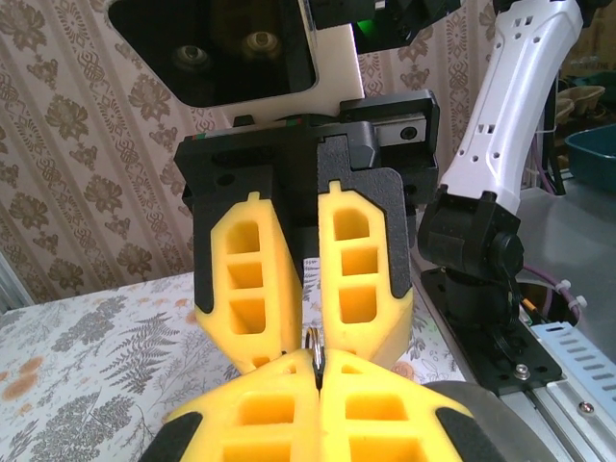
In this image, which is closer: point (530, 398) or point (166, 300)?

Point (530, 398)

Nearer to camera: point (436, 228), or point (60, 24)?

Point (436, 228)

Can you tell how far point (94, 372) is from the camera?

18.8 inches

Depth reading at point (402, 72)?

23.7 inches

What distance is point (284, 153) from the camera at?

5.1 inches

